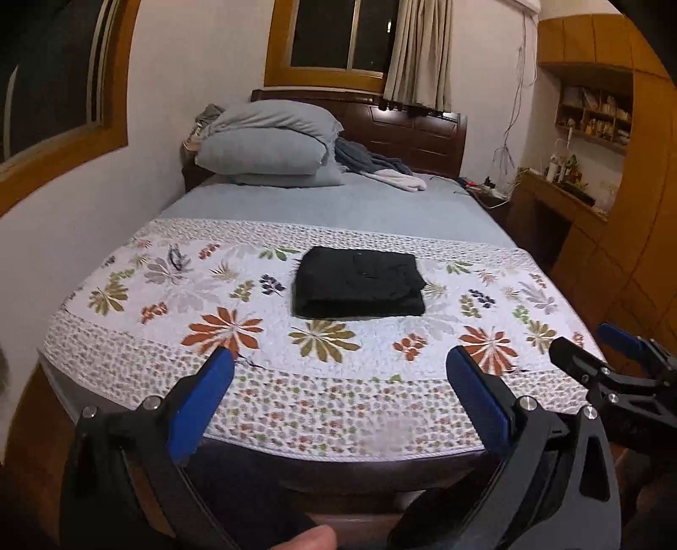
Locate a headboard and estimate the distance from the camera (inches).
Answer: (423, 131), 70.7 in
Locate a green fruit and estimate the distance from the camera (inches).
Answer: not in view
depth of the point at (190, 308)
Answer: 21.2 in
